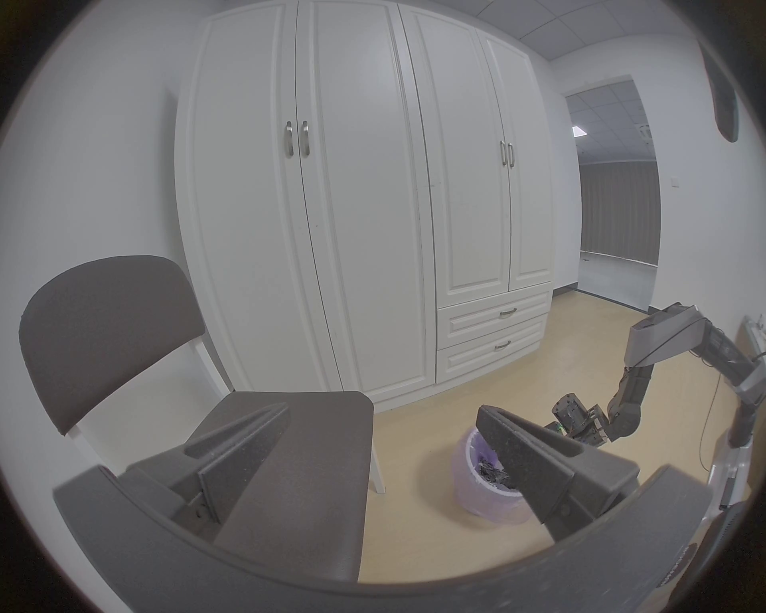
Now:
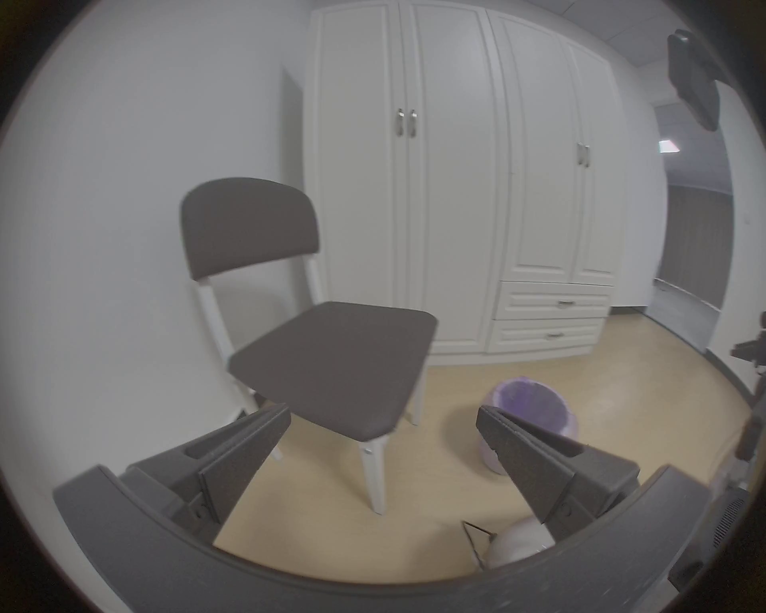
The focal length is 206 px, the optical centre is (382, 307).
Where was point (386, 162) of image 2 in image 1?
[277, 194]
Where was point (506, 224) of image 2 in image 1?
[433, 245]
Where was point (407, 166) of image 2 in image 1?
[305, 195]
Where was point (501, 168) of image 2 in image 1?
[420, 182]
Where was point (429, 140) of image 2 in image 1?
[329, 158]
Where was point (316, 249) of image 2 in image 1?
[203, 330]
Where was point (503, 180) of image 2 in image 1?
[423, 195]
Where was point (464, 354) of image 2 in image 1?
[414, 391]
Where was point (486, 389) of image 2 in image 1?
[446, 424]
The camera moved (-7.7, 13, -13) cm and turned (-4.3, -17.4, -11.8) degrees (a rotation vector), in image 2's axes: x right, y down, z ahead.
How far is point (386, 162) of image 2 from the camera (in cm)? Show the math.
In image 1: (277, 194)
Lens distortion: too large to triangulate
Depth ≈ 65.8 cm
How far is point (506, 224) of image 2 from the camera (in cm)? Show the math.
In image 1: (433, 245)
Lens distortion: too large to triangulate
Depth ≈ 71.4 cm
